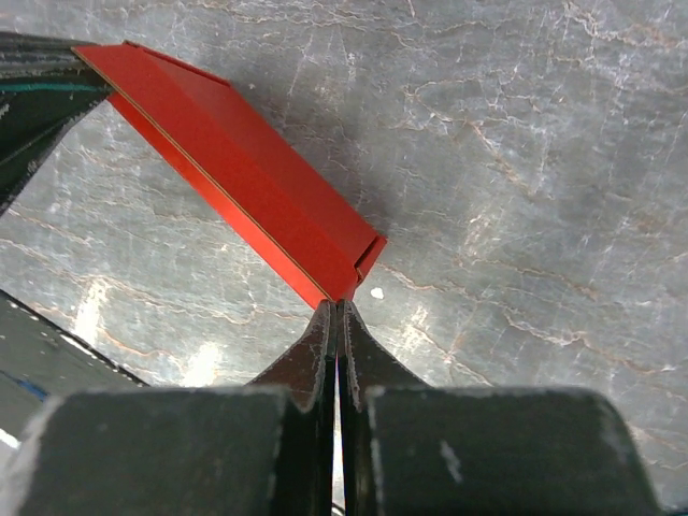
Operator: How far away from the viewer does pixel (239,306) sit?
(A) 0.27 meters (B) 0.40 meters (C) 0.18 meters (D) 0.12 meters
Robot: A
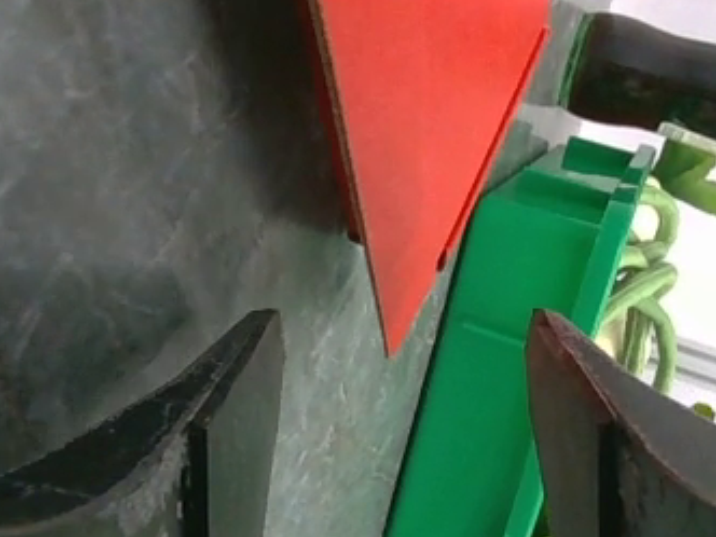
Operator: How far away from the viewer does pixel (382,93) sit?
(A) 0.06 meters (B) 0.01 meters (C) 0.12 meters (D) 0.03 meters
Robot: C
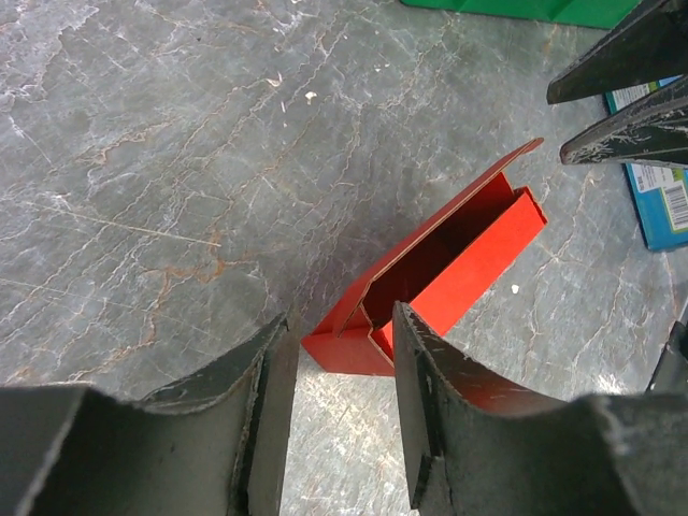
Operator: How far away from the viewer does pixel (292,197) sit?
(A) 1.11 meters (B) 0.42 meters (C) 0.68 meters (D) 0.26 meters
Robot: D
